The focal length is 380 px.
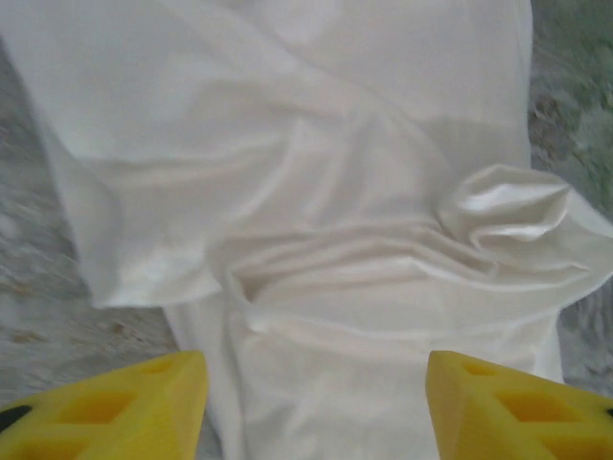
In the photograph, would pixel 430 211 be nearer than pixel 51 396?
No

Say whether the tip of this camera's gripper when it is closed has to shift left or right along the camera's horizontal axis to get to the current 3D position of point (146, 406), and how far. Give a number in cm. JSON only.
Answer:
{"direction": "left", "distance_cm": 3.0}

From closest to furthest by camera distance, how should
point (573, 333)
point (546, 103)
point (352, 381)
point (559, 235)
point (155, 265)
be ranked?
point (155, 265), point (559, 235), point (352, 381), point (546, 103), point (573, 333)

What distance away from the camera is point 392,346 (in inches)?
8.10

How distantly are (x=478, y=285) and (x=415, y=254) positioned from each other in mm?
37

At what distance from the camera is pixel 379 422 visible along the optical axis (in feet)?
0.711

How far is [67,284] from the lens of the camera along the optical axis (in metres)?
0.155

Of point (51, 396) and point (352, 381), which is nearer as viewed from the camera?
point (51, 396)

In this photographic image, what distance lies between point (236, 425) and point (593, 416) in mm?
165

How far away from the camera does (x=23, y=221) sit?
148 mm

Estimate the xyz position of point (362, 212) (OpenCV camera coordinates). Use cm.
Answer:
(2.5, -0.9, 18.7)

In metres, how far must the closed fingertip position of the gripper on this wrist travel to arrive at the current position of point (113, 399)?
0.045

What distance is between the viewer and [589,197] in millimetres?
291

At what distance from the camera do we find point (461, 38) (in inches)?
9.16

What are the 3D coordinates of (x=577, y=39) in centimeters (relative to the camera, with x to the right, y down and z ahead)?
(19.8, -14.2, 27.6)

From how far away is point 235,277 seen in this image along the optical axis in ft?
0.539

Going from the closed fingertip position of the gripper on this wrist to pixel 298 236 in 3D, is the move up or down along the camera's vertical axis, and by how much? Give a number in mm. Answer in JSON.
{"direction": "up", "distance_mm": 32}

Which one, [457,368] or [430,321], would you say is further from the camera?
[430,321]

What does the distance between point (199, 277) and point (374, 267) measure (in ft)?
0.264

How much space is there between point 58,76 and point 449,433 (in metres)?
0.184

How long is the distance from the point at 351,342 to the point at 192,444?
126 millimetres

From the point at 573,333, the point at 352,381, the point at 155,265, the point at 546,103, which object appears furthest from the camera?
the point at 573,333

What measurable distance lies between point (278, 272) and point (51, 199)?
98mm

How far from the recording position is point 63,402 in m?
0.066

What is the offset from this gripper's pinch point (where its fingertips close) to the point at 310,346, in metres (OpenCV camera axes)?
(-0.002, 0.026, 0.105)

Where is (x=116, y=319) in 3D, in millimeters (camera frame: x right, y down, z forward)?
(-85, 39, 163)

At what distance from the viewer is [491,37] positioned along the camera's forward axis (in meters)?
0.243
